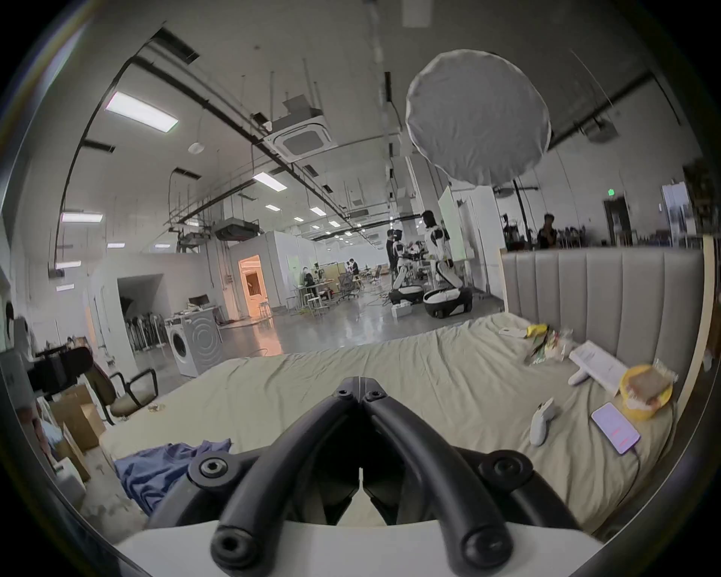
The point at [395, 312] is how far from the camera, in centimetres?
approximately 355.5 centimetres
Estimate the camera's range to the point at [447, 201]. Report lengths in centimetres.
approximately 391.1 centimetres
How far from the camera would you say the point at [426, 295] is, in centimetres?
approximately 319.0 centimetres
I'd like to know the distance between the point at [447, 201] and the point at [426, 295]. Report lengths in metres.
approximately 2.161 metres
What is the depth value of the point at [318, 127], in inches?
approximately 106.2 inches
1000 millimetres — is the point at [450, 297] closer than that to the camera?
no
